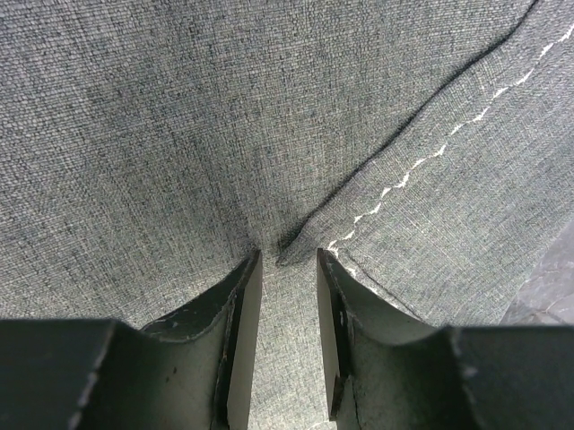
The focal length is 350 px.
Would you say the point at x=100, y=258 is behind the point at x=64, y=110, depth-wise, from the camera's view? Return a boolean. true
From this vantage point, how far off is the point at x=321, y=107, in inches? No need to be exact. 5 inches
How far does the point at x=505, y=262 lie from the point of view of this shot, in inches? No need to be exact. 8 inches
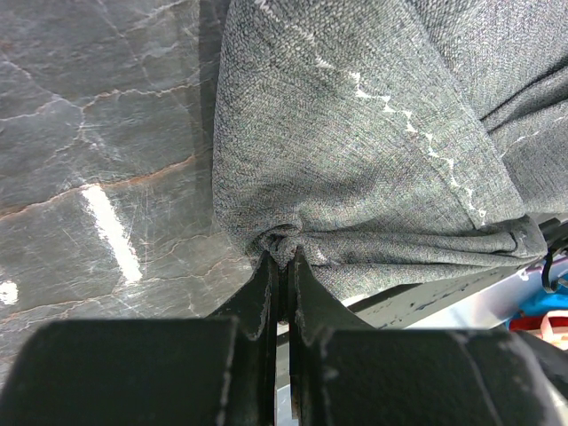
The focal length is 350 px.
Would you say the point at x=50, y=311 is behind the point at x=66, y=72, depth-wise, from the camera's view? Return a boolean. true
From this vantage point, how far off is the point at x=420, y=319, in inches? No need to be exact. 17 inches
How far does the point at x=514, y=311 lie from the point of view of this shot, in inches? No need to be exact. 32 inches
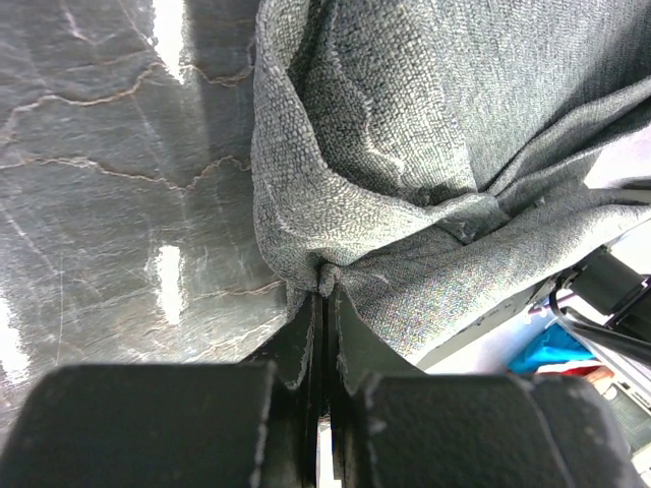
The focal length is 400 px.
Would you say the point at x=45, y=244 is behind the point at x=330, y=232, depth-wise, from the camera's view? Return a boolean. false
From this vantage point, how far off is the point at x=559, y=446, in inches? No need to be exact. 1 inch
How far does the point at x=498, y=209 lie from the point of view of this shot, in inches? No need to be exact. 8 inches
